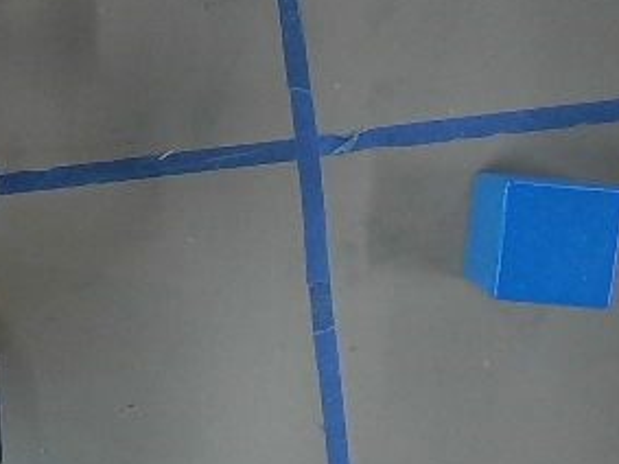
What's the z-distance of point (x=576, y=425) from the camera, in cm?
Around 48.6 cm.
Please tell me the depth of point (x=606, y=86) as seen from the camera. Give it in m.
It's 0.468 m away.
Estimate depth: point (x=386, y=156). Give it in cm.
About 46.3 cm.
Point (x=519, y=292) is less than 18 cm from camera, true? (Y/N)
N
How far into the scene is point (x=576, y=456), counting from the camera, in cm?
Depth: 48.8 cm.
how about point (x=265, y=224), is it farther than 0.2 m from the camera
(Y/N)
Y
